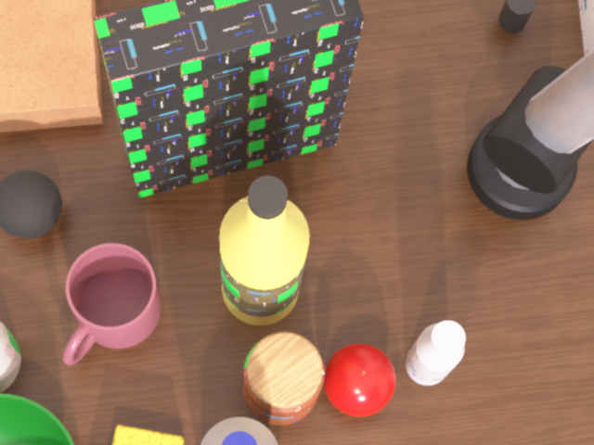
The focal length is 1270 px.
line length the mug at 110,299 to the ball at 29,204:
0.12 m
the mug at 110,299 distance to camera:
1.24 m
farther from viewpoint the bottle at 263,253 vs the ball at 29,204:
the ball
